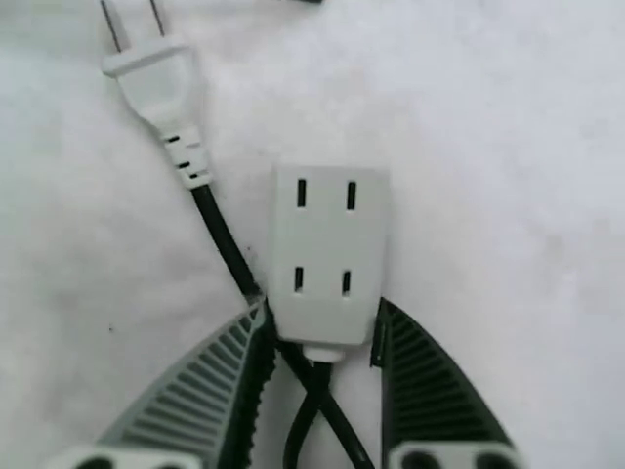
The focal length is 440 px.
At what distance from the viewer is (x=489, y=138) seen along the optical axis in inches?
4.80

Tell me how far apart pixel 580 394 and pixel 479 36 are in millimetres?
110

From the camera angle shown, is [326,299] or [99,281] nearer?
[326,299]

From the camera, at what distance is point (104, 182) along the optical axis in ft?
0.42

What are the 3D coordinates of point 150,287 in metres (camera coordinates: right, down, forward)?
(-0.046, 0.018, 0.134)

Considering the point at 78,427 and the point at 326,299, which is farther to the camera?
the point at 78,427

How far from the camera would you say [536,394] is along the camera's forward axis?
13.7 cm

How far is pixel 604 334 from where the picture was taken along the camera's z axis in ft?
0.43

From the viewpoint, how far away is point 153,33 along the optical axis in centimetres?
11.9

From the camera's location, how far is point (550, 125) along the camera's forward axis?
0.394 ft

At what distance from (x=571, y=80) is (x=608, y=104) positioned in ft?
0.04

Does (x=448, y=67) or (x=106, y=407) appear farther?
(x=106, y=407)

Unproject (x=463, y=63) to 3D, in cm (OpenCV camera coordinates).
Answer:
(4.2, -4.4, 11.9)

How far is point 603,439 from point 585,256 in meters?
0.06

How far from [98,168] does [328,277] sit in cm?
7.2

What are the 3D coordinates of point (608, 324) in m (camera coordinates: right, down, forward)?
(0.089, 0.028, 0.130)

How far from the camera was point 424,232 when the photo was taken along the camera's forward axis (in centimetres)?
12.9

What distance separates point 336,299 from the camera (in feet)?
0.37

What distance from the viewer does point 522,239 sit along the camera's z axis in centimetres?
12.7

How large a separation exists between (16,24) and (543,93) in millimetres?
143

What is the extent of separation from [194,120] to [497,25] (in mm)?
84
